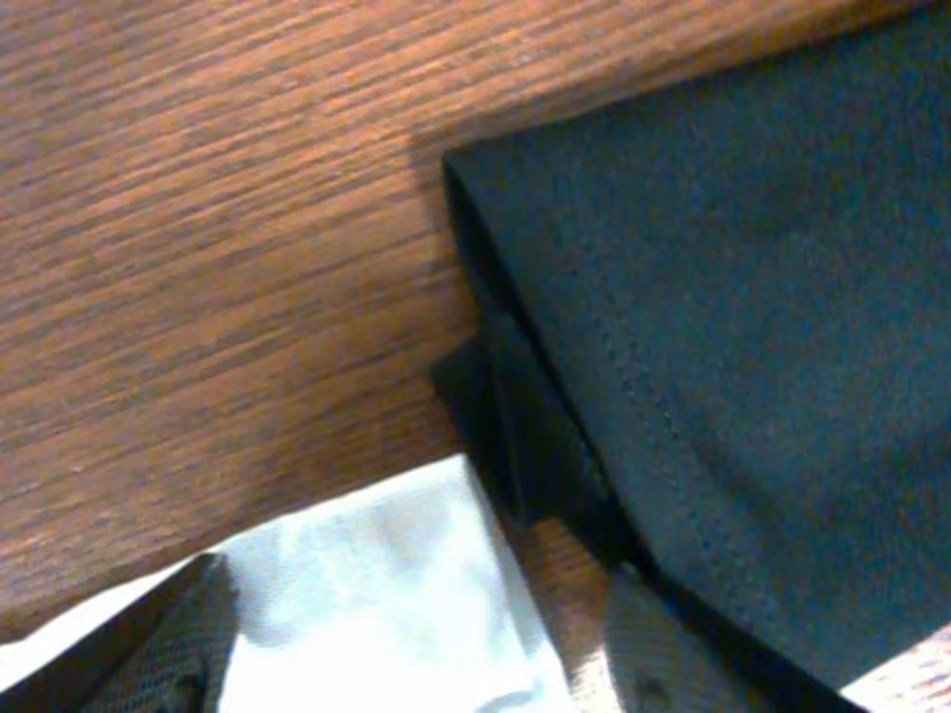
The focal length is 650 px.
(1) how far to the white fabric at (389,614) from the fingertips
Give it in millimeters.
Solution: 9mm
